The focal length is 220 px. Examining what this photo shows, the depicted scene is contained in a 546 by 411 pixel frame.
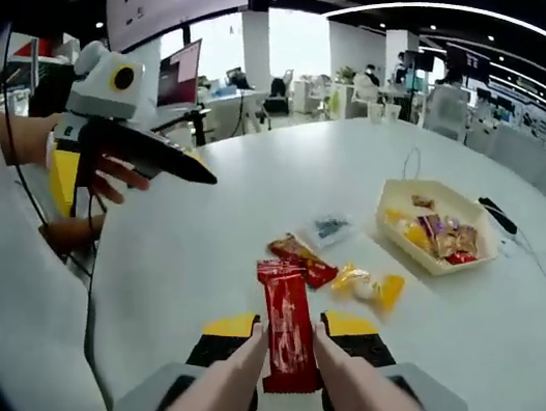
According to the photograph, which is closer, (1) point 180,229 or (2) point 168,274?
(2) point 168,274

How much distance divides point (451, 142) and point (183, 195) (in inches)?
32.01

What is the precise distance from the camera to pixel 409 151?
445 millimetres

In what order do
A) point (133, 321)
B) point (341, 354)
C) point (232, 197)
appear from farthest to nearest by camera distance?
point (232, 197) → point (133, 321) → point (341, 354)

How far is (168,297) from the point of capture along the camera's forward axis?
6.66 inches

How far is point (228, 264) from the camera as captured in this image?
0.201 meters

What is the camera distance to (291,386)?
0.075m

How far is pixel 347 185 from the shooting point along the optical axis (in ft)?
1.021

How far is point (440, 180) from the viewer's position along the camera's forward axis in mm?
329

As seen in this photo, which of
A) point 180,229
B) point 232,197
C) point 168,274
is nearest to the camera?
point 168,274

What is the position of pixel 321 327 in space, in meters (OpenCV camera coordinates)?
(0.022, 0.057, 0.090)

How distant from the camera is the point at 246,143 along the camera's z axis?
0.461m

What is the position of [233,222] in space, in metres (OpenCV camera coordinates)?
(-0.046, 0.020, 0.251)

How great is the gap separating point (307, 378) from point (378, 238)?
0.180 m

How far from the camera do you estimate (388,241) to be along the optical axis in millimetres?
215

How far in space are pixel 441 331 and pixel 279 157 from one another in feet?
1.191

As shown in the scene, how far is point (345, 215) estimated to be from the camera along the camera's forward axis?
25.4 cm

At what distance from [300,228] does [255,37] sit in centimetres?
466.2

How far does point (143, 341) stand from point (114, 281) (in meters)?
0.082

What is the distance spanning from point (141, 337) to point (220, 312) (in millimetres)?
76

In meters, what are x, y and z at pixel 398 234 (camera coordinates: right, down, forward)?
(0.133, 0.030, 0.206)

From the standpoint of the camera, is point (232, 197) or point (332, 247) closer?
point (332, 247)

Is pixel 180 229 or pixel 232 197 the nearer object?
pixel 180 229
